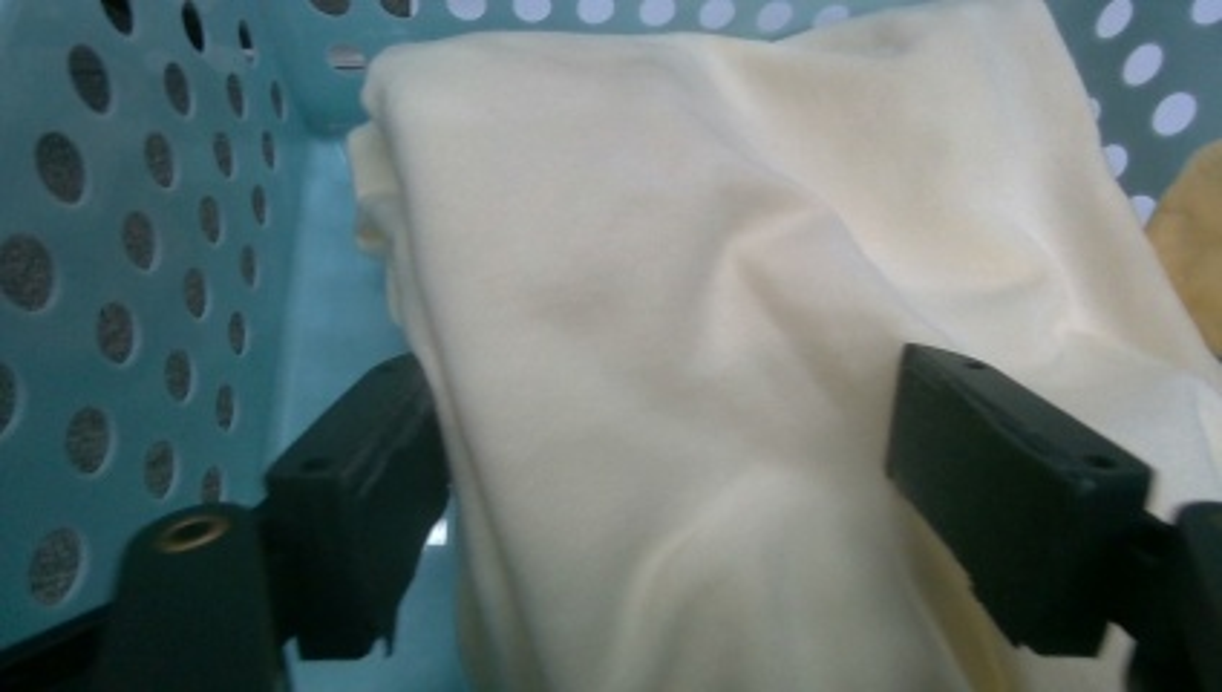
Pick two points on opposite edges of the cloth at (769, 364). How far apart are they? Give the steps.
True size ~ 12.8 cm
Opposite edges: (432, 387), (1200, 335)
Apparent size = sqrt((1200 - 432)**2 + (387 - 335)**2) = 770 px
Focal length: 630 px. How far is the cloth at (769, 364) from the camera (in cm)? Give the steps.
Distance from the camera = focal length * true size / apparent size = 630 * 12.8 / 770 = 10.5 cm
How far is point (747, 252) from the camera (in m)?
0.105
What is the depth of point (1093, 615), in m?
0.066
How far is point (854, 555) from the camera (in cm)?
8.9
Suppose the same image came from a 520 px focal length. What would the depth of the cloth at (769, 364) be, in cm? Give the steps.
Distance from the camera = focal length * true size / apparent size = 520 * 12.8 / 770 = 8.6 cm
